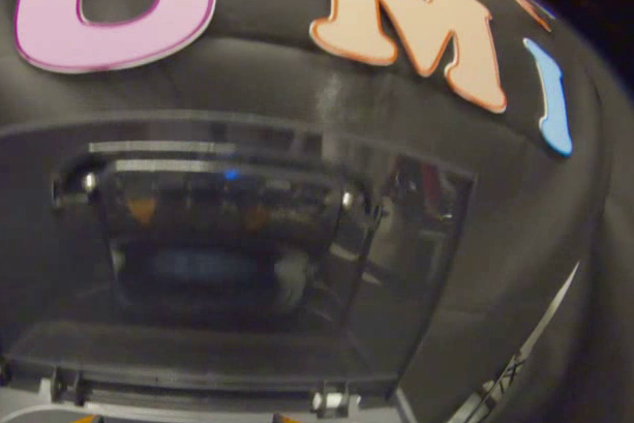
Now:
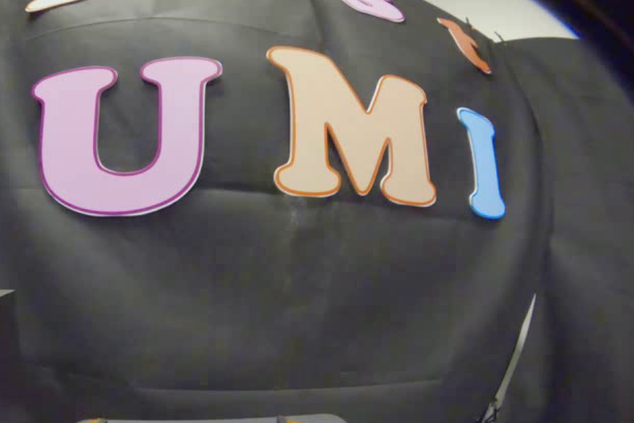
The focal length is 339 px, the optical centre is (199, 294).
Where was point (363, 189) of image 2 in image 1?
[424, 69]
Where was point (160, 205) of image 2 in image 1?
[159, 53]
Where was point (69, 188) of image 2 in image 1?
[46, 48]
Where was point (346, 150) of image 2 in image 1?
[403, 26]
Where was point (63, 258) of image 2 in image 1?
[38, 125]
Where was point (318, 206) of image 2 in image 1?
[367, 73]
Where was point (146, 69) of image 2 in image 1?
out of view
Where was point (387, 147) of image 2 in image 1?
[451, 38]
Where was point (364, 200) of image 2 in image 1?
[424, 81]
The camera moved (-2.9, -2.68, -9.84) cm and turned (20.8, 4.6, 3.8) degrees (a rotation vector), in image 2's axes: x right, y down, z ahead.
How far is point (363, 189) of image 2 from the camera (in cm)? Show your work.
Match in image 1: (424, 69)
Lens distortion: too large to triangulate
Estimated depth ≈ 42.9 cm
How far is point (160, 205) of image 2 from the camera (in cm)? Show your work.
Match in image 1: (159, 53)
Lens distortion: too large to triangulate
Estimated depth ≈ 42.8 cm
